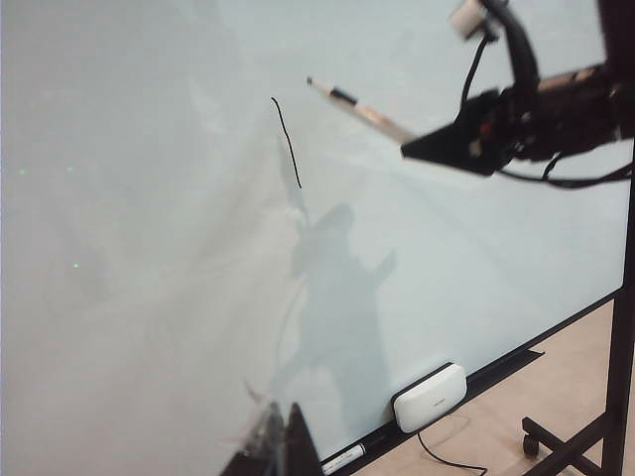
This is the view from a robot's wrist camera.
1. Need depth of the spot at pixel <215, 424> from the camera.
0.550 metres.
2. Measure the spot at pixel <618, 104> to the spot at pixel <469, 215>, straight line.
0.371 metres
3. Please report the distance between the lens and the spot at pixel <469, 215>.
Roughly 0.658 metres from the viewpoint.
